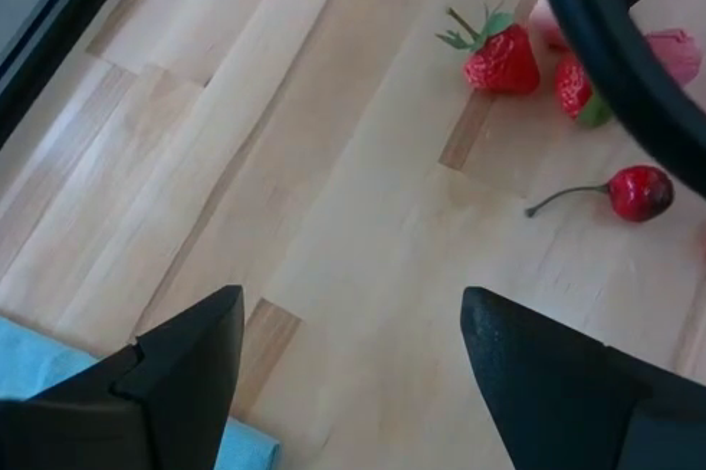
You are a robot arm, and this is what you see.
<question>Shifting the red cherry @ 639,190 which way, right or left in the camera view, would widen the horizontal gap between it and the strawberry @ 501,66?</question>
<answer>right</answer>
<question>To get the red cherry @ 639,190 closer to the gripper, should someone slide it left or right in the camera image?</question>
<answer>left</answer>
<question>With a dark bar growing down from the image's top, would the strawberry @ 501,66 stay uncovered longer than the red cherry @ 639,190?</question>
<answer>no</answer>
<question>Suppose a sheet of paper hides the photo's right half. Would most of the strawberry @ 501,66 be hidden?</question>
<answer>yes</answer>
